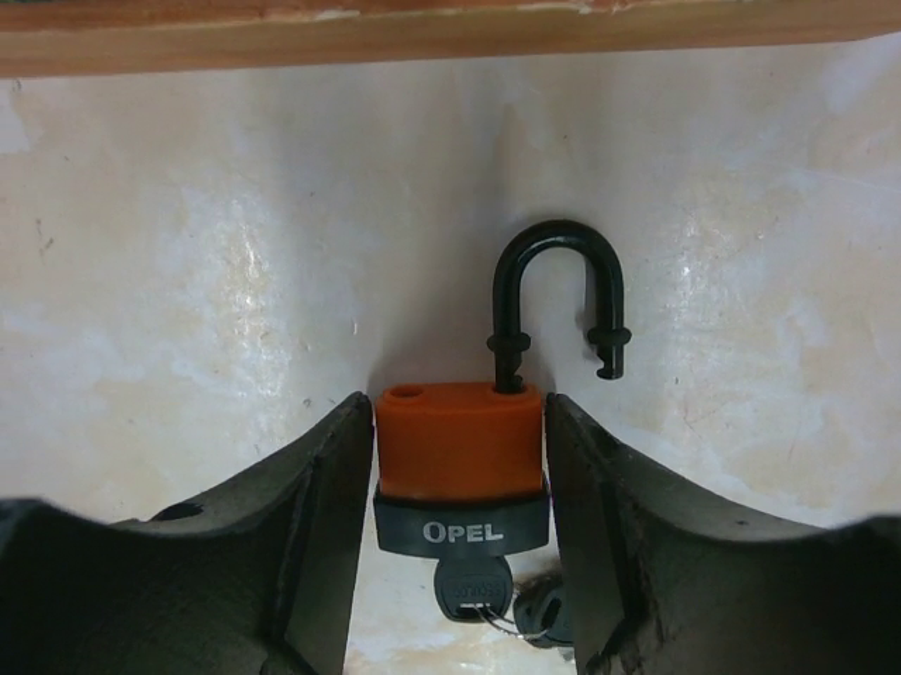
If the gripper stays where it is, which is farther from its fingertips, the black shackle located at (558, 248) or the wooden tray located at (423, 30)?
the wooden tray
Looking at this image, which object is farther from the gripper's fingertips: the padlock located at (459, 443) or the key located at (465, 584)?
the key
